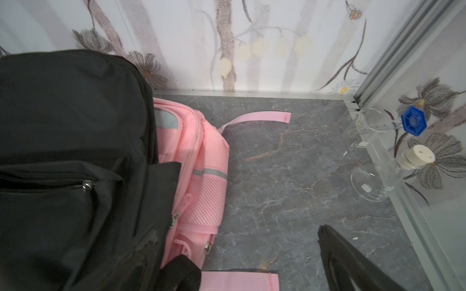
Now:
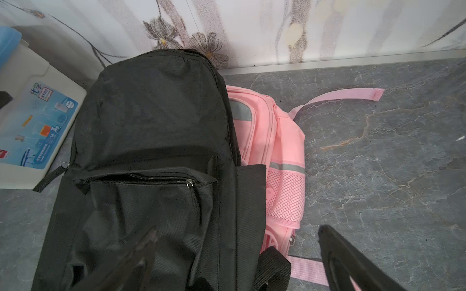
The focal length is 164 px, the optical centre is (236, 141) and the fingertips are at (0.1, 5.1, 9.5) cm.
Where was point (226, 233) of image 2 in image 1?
[122, 237]
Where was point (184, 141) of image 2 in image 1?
[93, 142]
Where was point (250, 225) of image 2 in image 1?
[153, 224]
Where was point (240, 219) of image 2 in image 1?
[141, 219]
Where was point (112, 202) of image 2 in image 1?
out of view
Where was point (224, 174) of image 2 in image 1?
[133, 174]
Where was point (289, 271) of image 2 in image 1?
[198, 278]
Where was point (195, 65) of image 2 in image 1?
[120, 69]
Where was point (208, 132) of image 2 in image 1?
[123, 132]
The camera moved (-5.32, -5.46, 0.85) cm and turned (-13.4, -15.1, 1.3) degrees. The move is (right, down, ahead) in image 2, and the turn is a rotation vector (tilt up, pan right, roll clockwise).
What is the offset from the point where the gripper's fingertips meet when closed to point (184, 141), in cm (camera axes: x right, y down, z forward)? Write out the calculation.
In image 1: (93, 142)
Lens distortion: small
With the camera's turn undone = (93, 142) rotated by (13.4, 15.1, -1.3) degrees = (154, 108)
Shift in y = 108 - 141 = -33 px
Pixels from centre = 108 - 141 = -33 px
Depth = (focal length * move down - pixels from centre * move ahead) / shift = (164 * (-5.46) - (-33) * 0.85) / (-33) = (-895.44 - (-28.05)) / (-33) = -867.39 / (-33) = 26.3 cm
Right of the camera = (x - centre x) * depth / focal length = (184 - 236) * 26.3 / 164 = -8.3 cm
Down from the camera = (y - centre y) * depth / focal length = (141 - 141) * 26.3 / 164 = 0.0 cm
Offset = (right, down, depth) - fingertips = (-8.3, 0.0, 26.3) - (0.1, 5.1, 9.5) = (-8.4, -5.1, 16.8) cm
If I closed now, would that point be between the fingertips? no
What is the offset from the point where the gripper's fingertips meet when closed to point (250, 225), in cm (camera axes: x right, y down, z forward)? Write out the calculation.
In image 1: (153, 224)
Lens distortion: small
With the camera's turn undone = (153, 224) rotated by (13.4, 15.1, -1.3) degrees = (207, 176)
Shift in y = 176 - 225 = -49 px
Pixels from centre = 176 - 141 = 35 px
Depth = (focal length * move down - pixels from centre * move ahead) / shift = (164 * (-5.46) - 35 * 0.85) / (-49) = (-895.44 - 29.75) / (-49) = -925.19 / (-49) = 18.9 cm
Right of the camera ≈ 1.7 cm
Down from the camera ≈ 9.0 cm
Offset = (right, down, depth) - fingertips = (1.7, 9.0, 18.9) - (0.1, 5.1, 9.5) = (1.6, 3.9, 9.4) cm
If I closed now, would that point be between the fingertips? no
